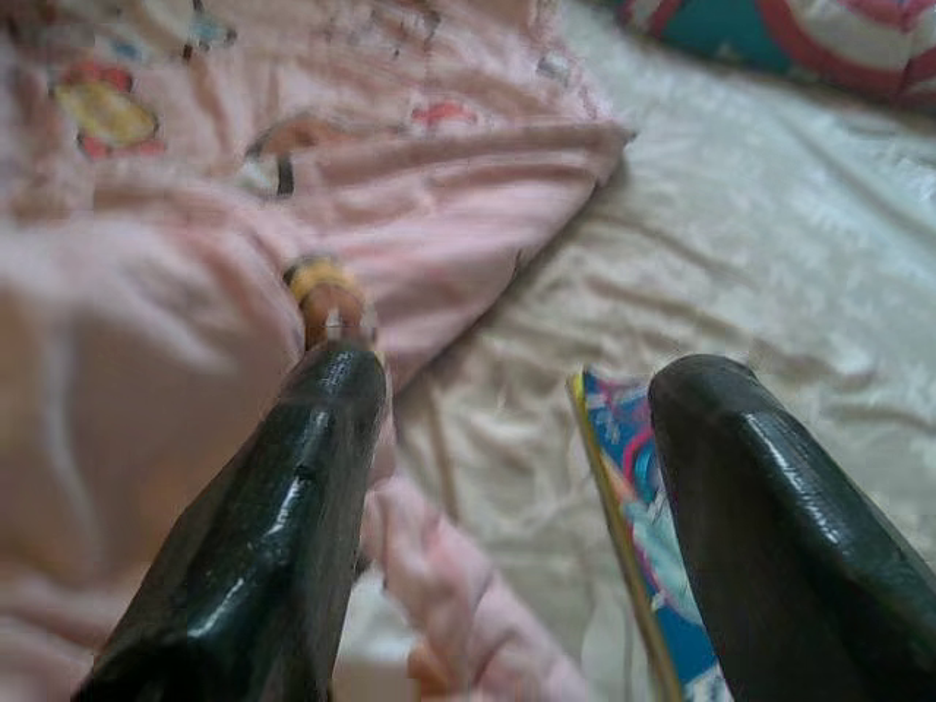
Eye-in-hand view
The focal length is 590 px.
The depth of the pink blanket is 42.5 cm.
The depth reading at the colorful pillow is 95.1 cm.
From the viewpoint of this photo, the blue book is 36.6 cm away.
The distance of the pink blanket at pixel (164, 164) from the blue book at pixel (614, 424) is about 36.5 cm.
